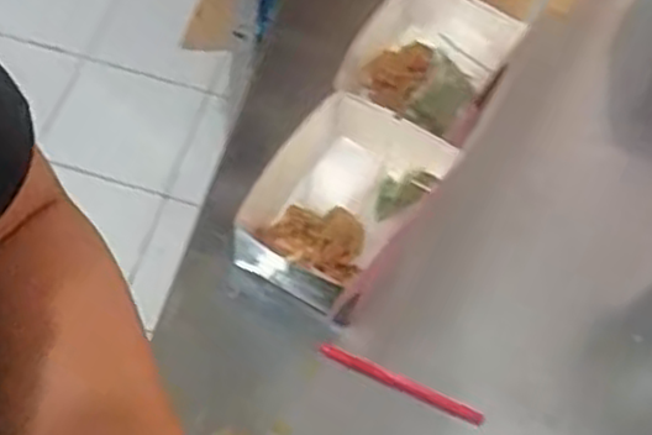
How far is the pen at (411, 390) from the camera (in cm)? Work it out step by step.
Edges: (320, 345), (484, 421)
Real size across the view ≈ 14.3 cm
Apparent size = √((484 − 320)² + (421 − 345)²) = 181 px
Focal length ≈ 860 px
Depth = focal length × real size ÷ apparent size = 860 × 14.3 ÷ 181 = 67.9 cm
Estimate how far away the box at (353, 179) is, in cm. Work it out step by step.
Edges: (406, 119), (268, 281)
Real size across the view ≈ 18.1 cm
Apparent size = √((406 − 268)² + (281 − 119)²) = 213 px
Depth = focal length × real size ÷ apparent size = 860 × 18.1 ÷ 213 = 73.1 cm
